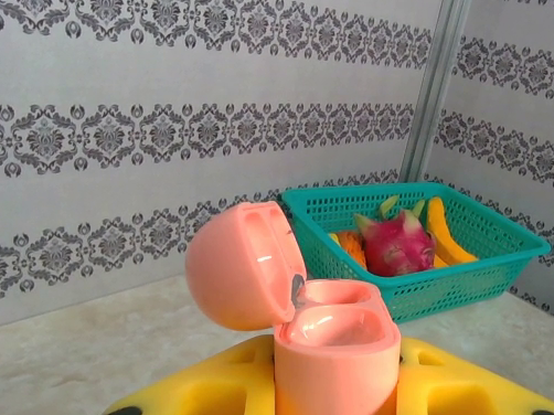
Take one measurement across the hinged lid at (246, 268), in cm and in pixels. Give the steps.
Real size ≈ 2.3 cm
Opposite edges: (189, 287), (299, 251)
Size in pixels = √((299 - 189)² + (287 - 251)²) = 116 px
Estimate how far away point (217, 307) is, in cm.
7.8
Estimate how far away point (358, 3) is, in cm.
63.8
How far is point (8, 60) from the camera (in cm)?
38.1
